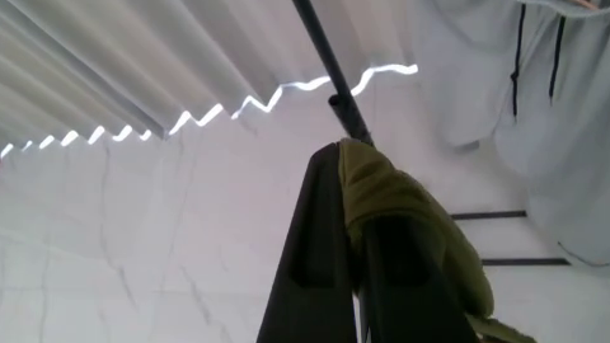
Operator: Which is the closer of the two, the point at column 533, row 5 or the point at column 367, row 231?
Robot: the point at column 367, row 231
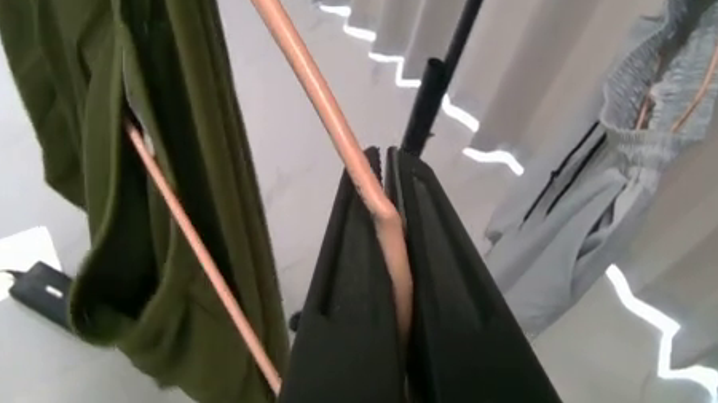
Operator: Which is the closer of the two, the point at column 32, row 206 or the point at column 631, row 107?
Robot: the point at column 631, row 107
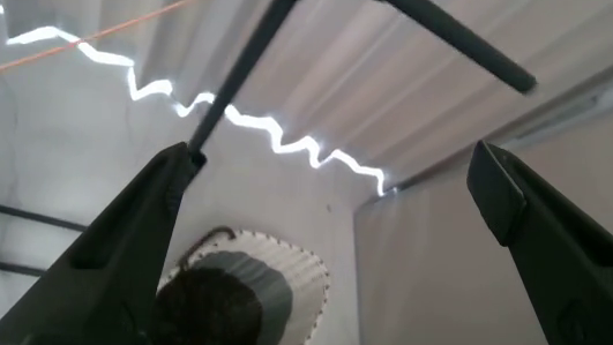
Operator: Which is the closer of the two, the point at column 574, row 6 or the point at column 480, row 83?
Robot: the point at column 574, row 6
